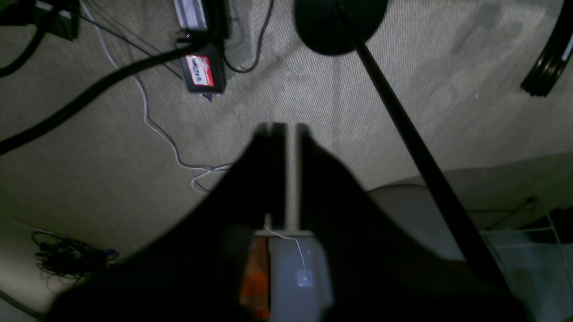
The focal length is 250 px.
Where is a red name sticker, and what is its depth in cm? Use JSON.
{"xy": [198, 61], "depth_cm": 59.1}
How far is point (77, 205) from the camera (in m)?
1.17
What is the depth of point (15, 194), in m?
1.08
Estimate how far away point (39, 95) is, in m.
0.72
